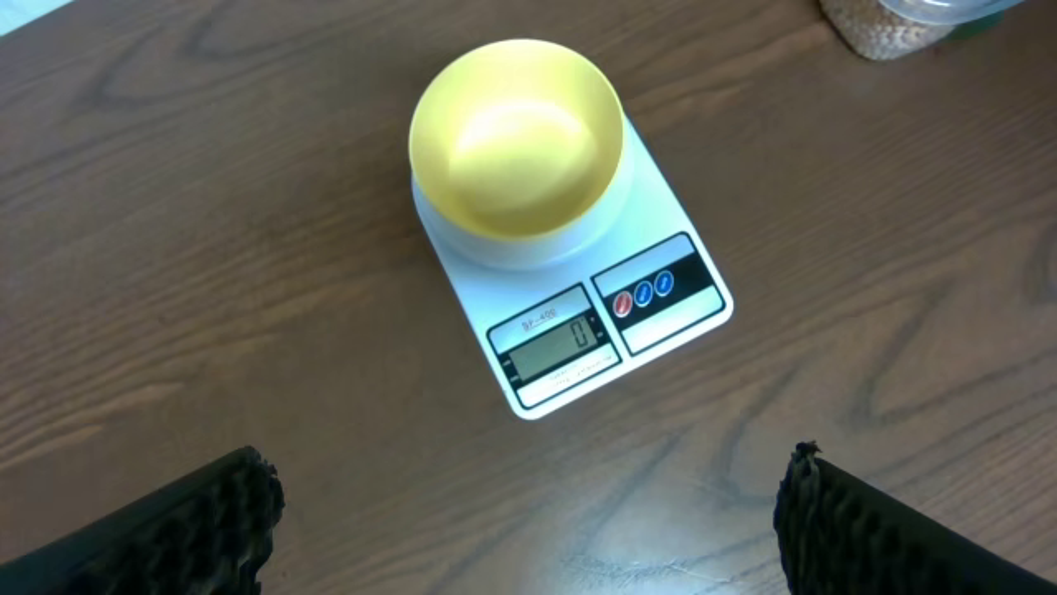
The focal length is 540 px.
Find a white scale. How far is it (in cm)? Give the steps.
Position in the image: (578, 319)
Edges: (465, 308), (678, 202)
Size in the image = sqrt((678 - 465)**2 + (308 - 202)**2) = 238 px
Real size ~ 14.9 cm
Distance from the camera = focal length * real size / size in the image = 540 * 14.9 / 238 = 33.8 cm
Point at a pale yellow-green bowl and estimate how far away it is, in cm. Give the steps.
Position in the image: (516, 149)
Edges: (410, 140), (623, 140)
Size in the image = 623 - 410 = 213 px
Real size ~ 11.8 cm
Distance from the camera = focal length * real size / size in the image = 540 * 11.8 / 213 = 29.9 cm
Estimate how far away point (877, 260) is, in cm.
34.3
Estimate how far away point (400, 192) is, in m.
0.38
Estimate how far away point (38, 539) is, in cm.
34.7
